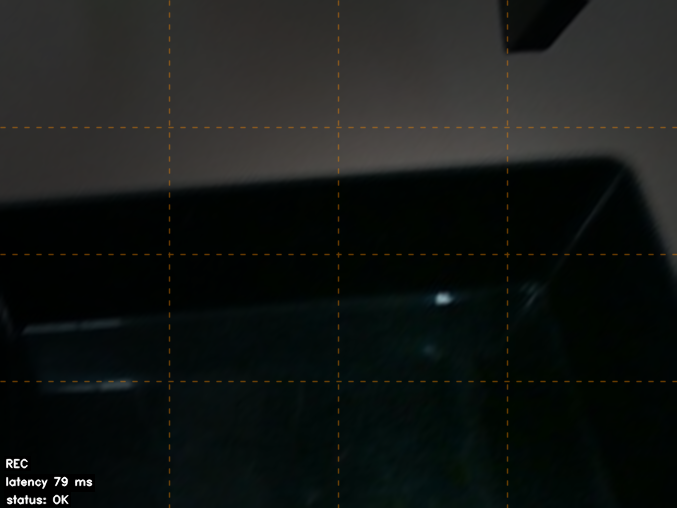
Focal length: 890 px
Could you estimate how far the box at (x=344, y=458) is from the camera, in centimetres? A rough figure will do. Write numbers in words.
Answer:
Forty-six centimetres.
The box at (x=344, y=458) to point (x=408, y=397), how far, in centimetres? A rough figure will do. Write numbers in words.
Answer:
Five centimetres.
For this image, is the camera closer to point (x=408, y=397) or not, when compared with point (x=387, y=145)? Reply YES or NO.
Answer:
YES.
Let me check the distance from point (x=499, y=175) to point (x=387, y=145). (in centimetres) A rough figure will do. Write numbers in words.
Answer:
Fourteen centimetres.
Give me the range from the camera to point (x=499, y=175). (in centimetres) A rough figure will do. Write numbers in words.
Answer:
Forty-five centimetres.
